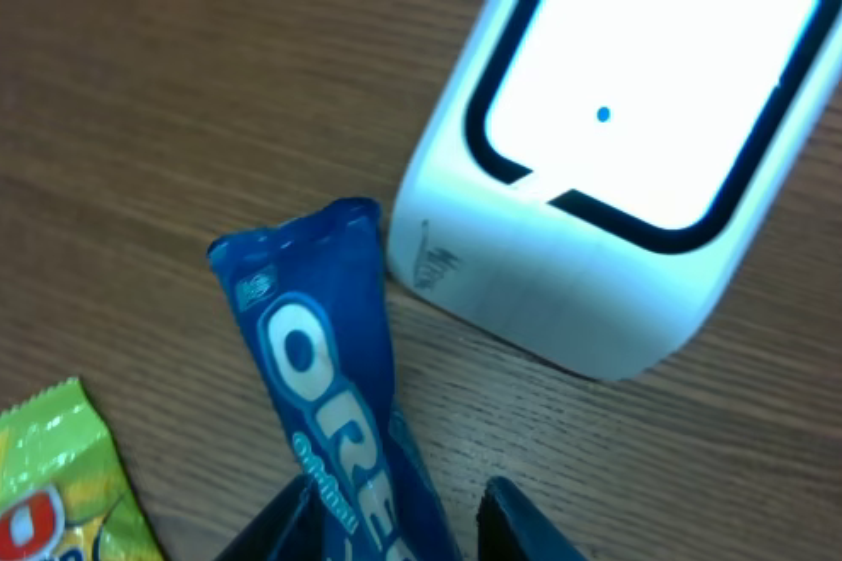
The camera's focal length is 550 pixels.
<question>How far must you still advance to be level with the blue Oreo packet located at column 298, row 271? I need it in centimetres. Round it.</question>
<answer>Approx. 8 centimetres.</answer>
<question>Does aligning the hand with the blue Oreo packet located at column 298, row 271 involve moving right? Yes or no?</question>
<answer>No</answer>
